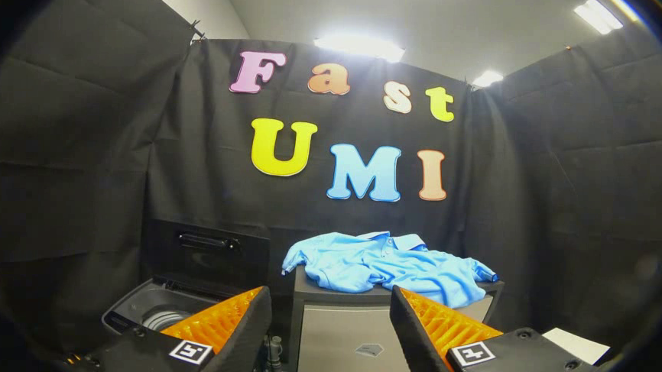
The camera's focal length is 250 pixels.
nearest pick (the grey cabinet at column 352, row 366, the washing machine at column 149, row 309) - The grey cabinet.
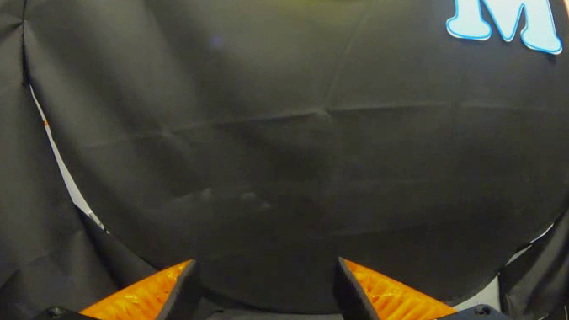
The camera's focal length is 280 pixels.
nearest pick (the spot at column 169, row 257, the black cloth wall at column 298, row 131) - The black cloth wall at column 298, row 131.
